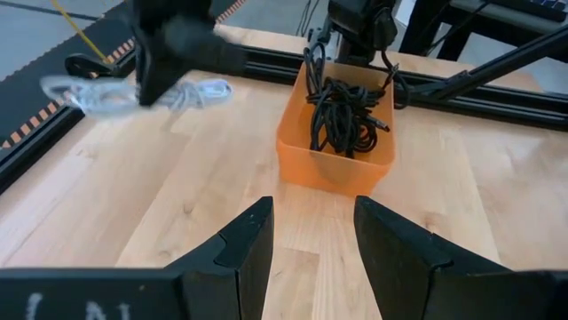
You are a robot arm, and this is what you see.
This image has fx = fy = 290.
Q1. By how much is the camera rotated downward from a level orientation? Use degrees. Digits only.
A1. 49

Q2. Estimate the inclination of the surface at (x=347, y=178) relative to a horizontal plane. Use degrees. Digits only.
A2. 84

